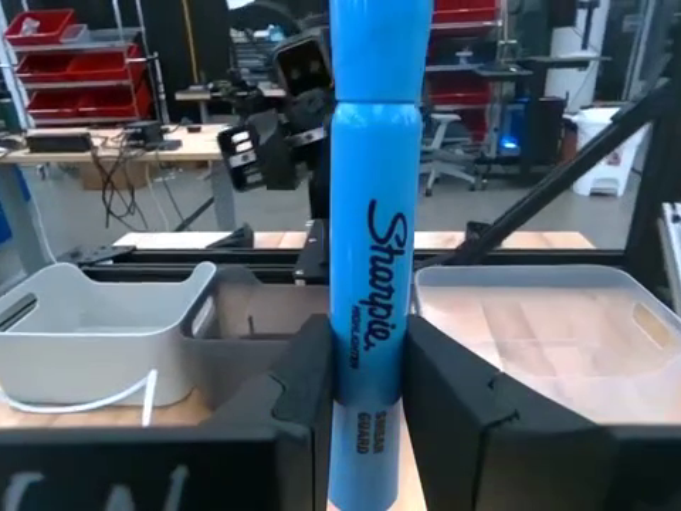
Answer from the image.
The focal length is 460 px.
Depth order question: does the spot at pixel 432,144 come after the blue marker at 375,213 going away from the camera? Yes.
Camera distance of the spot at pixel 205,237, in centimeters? I'd estimate 76.5 centimeters.
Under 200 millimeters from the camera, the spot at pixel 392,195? Yes.
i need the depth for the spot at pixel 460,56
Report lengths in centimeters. That's 375.2 centimeters.
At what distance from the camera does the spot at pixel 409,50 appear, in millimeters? Looks like 75 millimeters.
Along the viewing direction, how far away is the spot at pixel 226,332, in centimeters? About 46.8 centimeters from the camera.
